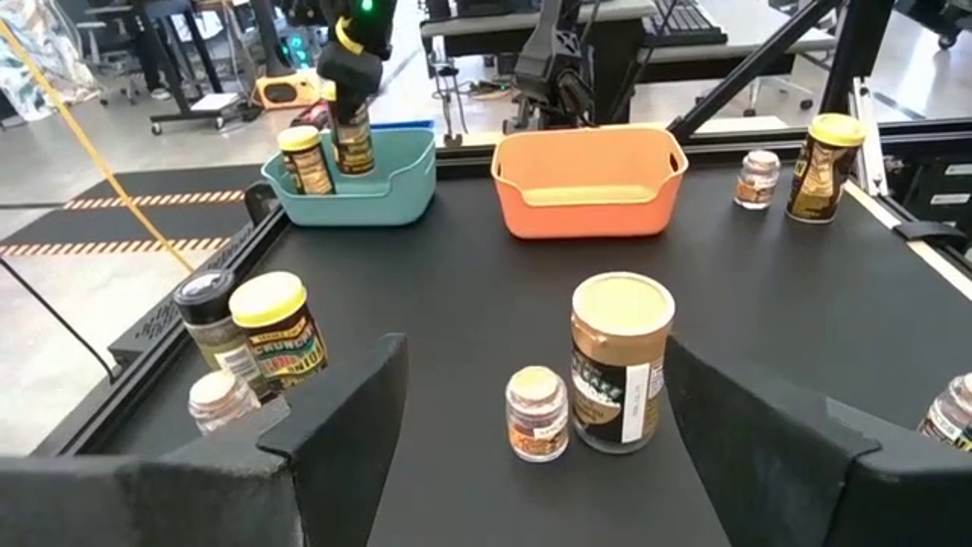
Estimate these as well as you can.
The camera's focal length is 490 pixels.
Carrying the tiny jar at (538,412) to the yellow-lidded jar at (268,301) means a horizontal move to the left in the frame.
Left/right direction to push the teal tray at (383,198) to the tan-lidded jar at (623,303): right.
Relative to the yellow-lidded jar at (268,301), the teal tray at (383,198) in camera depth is farther.
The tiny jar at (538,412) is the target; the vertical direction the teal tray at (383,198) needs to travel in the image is down.
